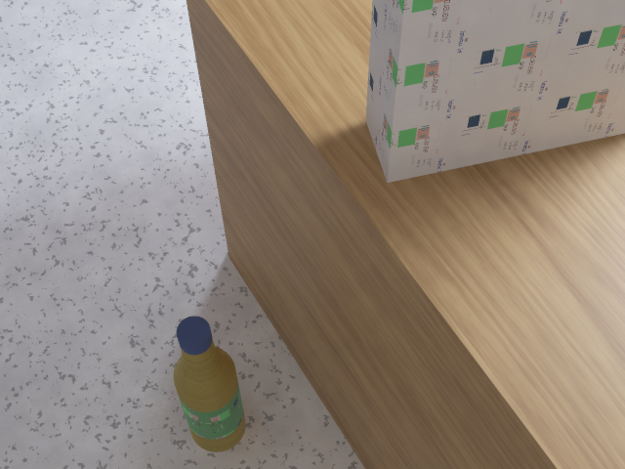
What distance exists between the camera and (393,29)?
556mm

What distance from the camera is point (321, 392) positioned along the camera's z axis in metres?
1.044

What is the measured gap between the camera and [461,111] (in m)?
0.614

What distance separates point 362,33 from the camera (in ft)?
2.410

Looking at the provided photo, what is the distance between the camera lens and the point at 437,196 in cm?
65.7

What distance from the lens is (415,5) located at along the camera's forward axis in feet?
1.715

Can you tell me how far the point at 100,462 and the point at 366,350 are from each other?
0.382 meters

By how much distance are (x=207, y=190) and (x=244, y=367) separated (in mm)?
245

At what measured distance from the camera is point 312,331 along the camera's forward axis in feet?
3.113

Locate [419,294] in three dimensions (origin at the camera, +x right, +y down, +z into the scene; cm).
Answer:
(6.9, 3.9, 63.0)

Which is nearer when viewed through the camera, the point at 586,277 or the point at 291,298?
the point at 586,277

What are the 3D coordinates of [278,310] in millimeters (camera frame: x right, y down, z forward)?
(-36, 81, 1046)

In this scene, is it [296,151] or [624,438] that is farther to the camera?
[296,151]

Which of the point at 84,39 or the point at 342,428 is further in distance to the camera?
the point at 84,39

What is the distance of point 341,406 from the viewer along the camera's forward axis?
99.1cm

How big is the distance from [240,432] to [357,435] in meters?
0.131

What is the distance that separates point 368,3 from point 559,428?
14.03 inches
